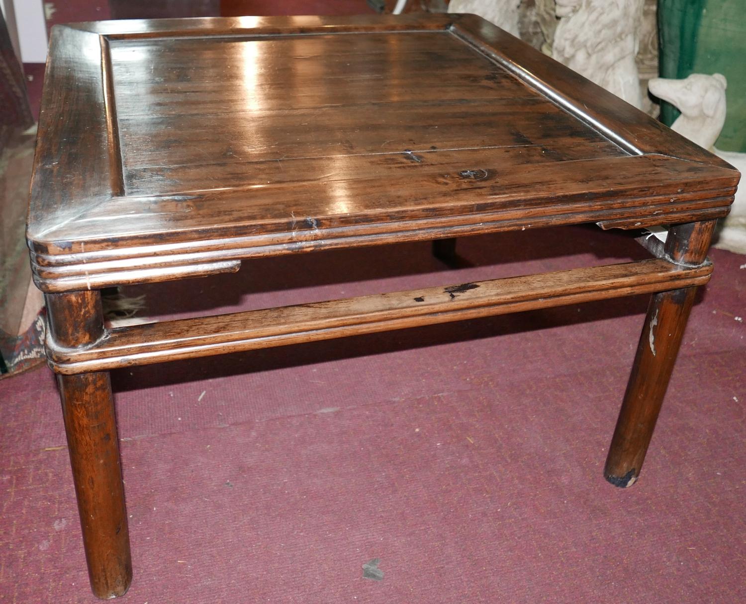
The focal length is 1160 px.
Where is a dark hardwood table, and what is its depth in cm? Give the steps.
Pixel: (335, 182)
Edges: (33, 218), (732, 171)
Size in the image = sqrt((732 - 33)^2 + (218 - 171)^2) = 701 px
Physical size ≈ 85.1 cm
Depth = focal length * physical size / size in the image = 1160 * 85.1 / 701 = 140.8 cm
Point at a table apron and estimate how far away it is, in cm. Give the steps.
Pixel: (368, 313)
Edges: (50, 357), (708, 268)
Size in the image = sqrt((708 - 50)^2 + (357 - 268)^2) = 664 px
Physical size ≈ 77.9 cm
Depth = focal length * physical size / size in the image = 1160 * 77.9 / 664 = 136.1 cm
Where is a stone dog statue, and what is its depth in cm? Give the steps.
Pixel: (695, 105)
Edges: (662, 77), (719, 135)
Size in the image = sqrt((719 - 662)^2 + (135 - 77)^2) = 81 px
Physical size ≈ 15.6 cm
Depth = focal length * physical size / size in the image = 1160 * 15.6 / 81 = 223.4 cm
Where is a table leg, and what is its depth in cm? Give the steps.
Pixel: (93, 447)
Edges: (71, 293), (113, 595)
Size in the image = sqrt((113 - 71)^2 + (595 - 293)^2) = 305 px
Physical size ≈ 35.0 cm
Depth = focal length * physical size / size in the image = 1160 * 35.0 / 305 = 133.1 cm
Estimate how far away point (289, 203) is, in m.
1.278
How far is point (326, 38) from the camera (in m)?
1.832
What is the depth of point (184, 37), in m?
1.774
